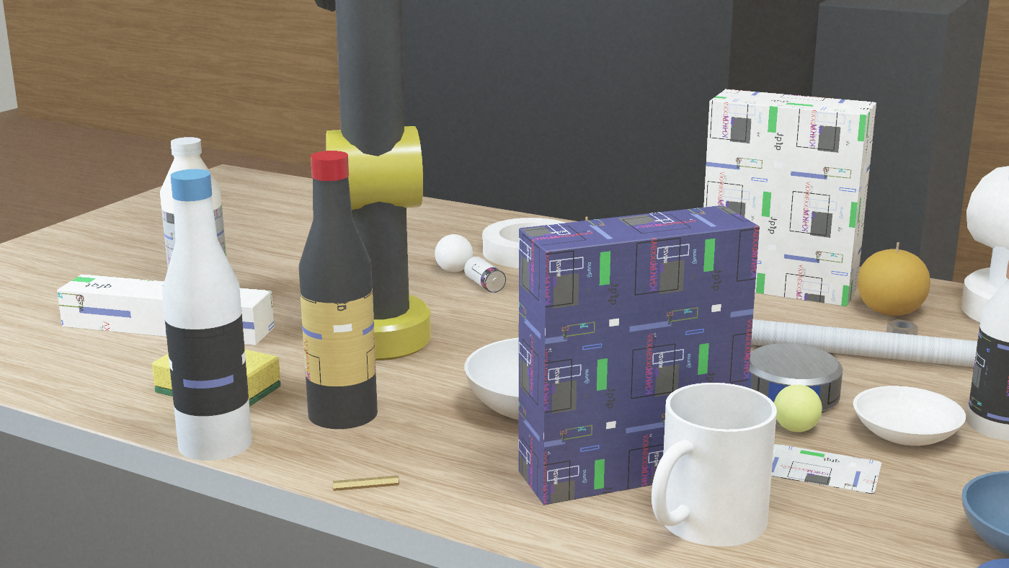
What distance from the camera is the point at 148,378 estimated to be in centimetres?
117.4

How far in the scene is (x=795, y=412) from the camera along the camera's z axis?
3.443ft

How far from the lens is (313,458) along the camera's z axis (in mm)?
1030

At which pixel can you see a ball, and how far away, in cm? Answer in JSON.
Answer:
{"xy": [453, 253], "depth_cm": 140.9}

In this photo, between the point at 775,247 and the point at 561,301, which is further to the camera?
the point at 775,247

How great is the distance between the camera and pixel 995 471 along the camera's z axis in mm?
1008

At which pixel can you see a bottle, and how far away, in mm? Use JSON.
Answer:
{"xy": [204, 329], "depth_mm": 987}

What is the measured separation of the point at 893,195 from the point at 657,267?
5.143 feet

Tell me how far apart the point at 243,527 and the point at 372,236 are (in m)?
0.638

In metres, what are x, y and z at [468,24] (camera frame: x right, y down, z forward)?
(-0.059, -0.431, 2.113)

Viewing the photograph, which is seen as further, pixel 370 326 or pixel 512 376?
pixel 512 376

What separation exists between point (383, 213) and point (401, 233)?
3.1 cm

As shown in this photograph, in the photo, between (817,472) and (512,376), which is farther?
(512,376)

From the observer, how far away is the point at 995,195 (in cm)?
126.8

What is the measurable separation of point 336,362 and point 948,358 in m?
0.568

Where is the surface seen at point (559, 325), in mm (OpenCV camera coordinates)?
(40, 30, 911)

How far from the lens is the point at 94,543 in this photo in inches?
24.39

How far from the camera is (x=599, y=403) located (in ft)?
3.101

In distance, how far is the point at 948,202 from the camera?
8.477 ft
